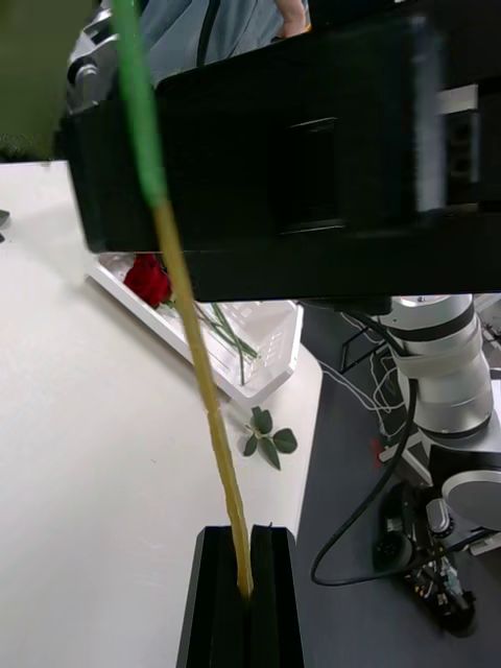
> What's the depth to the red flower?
63 cm.
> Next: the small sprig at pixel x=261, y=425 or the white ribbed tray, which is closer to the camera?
The small sprig.
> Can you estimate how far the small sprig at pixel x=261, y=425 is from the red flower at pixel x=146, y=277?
31 cm.
